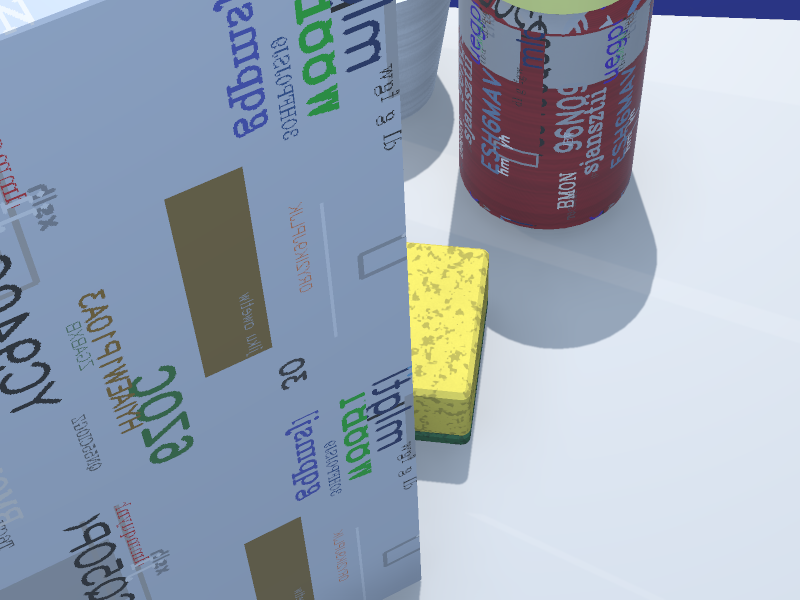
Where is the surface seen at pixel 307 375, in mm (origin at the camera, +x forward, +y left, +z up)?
(456, 26, -21)

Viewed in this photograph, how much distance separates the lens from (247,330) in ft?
1.40

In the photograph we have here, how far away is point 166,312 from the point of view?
40.3cm

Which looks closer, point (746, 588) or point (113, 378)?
point (113, 378)

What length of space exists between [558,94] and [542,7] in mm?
42

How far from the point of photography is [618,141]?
2.145ft

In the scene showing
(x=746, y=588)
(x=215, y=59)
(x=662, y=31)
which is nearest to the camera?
(x=215, y=59)

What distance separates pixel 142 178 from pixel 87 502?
12.2cm

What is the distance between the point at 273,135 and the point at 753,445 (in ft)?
1.03

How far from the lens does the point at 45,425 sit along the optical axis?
1.353ft

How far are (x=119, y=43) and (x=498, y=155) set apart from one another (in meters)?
0.34

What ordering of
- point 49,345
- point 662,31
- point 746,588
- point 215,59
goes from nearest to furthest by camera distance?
point 215,59
point 49,345
point 746,588
point 662,31

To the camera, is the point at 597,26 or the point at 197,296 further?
the point at 597,26

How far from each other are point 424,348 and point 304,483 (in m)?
0.13

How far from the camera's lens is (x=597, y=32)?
59.2 centimetres

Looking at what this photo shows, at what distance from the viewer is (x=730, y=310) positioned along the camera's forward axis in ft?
2.17

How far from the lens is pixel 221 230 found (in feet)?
1.28

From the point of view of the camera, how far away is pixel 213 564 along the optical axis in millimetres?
509

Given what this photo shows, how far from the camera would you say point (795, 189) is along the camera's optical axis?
699mm

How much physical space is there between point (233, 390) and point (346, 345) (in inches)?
1.37

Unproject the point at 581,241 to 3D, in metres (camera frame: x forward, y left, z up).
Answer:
(0.686, -0.076, 0.025)

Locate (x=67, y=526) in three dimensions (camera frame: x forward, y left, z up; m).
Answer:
(0.452, 0.092, -0.063)

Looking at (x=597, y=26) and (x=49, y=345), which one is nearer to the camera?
(x=49, y=345)
